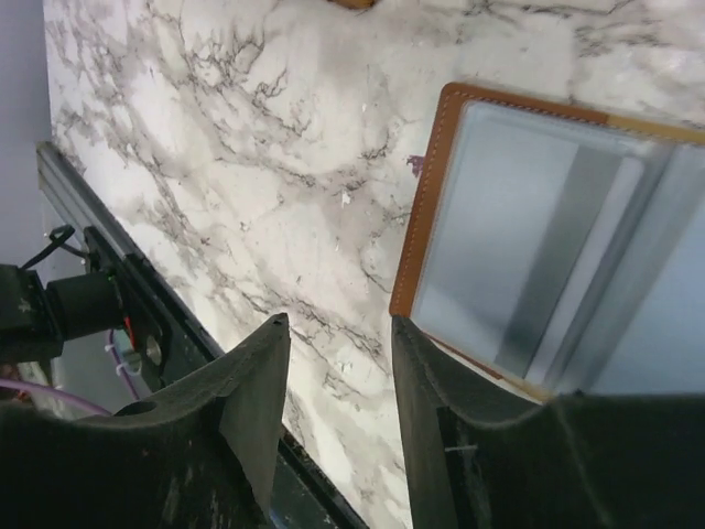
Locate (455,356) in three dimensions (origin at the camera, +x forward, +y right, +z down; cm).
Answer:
(18.6, 4.3, 3.8)

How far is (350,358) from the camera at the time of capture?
0.243 meters

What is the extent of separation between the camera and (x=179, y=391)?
0.085 metres

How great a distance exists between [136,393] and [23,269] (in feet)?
0.625

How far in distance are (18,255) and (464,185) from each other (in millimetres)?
750

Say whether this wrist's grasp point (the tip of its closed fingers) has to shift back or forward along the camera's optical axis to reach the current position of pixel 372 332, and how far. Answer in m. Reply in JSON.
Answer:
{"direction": "forward", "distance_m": 0.077}

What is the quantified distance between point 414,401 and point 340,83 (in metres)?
0.157

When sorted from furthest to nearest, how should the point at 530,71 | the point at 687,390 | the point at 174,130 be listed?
the point at 174,130 > the point at 530,71 > the point at 687,390

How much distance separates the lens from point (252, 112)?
0.257 meters

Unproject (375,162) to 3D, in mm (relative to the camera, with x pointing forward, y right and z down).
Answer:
(202, 9, -49)

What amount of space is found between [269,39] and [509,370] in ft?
0.679

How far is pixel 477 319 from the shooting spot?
0.170 m

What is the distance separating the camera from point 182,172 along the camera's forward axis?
0.331m

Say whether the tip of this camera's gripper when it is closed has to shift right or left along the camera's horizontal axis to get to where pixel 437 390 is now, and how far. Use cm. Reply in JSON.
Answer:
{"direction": "right", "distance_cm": 2.2}

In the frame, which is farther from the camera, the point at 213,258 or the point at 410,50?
the point at 213,258

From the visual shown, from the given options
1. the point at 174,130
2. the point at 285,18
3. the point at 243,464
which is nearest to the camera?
the point at 243,464

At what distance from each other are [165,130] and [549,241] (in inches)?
11.88

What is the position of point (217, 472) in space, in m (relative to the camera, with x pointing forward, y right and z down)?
(0.082, -0.026, 0.039)

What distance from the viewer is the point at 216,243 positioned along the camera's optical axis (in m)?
0.318

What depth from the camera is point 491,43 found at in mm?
155

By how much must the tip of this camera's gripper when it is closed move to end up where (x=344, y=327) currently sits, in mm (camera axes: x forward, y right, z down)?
(92, -1, 14)

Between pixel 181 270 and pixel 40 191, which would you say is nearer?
pixel 181 270

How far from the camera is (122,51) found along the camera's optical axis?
358mm

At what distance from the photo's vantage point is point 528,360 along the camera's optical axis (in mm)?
160

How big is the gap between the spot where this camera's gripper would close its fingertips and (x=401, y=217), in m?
0.070

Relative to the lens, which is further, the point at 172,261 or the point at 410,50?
the point at 172,261

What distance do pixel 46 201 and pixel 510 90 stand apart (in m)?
0.687
